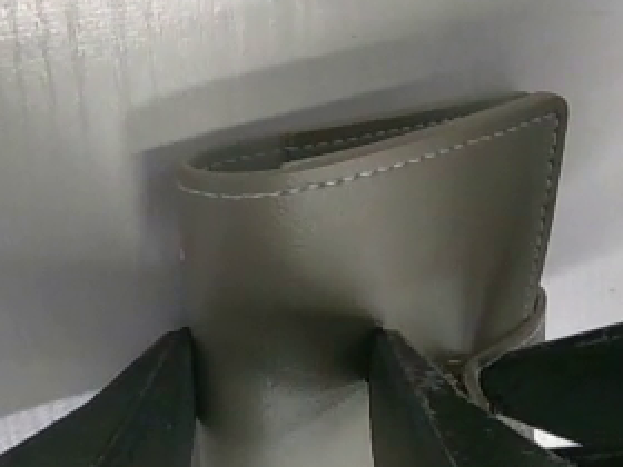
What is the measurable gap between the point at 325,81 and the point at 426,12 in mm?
21

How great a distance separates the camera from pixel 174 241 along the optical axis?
138mm

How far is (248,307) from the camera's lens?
13.7 cm

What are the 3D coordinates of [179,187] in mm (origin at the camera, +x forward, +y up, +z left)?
(132, 7, 21)

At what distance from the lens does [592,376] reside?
0.159m

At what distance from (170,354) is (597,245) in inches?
4.10

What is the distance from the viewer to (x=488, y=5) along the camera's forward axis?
0.152m

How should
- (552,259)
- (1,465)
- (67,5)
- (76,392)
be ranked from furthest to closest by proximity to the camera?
(552,259) > (76,392) > (67,5) > (1,465)

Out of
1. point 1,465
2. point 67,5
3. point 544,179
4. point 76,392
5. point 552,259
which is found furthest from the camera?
point 552,259

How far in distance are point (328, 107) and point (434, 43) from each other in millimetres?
22

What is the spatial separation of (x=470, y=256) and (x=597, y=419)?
3.8cm

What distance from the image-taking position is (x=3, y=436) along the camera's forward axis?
0.134m

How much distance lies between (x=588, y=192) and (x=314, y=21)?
7.7cm

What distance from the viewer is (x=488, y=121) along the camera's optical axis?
0.151 metres

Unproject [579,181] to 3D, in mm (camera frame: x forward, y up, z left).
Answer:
(181, 11, -54)

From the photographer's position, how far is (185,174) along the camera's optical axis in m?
0.131

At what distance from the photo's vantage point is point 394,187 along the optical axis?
14.2cm

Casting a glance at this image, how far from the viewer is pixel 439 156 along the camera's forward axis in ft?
0.477

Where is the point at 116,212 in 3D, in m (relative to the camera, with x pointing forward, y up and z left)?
(0.131, 0.003, 0.030)

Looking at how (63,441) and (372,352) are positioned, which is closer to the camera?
(63,441)

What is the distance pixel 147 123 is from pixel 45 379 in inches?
1.69

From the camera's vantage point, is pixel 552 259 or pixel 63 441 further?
pixel 552 259

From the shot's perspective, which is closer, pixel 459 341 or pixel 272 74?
pixel 272 74
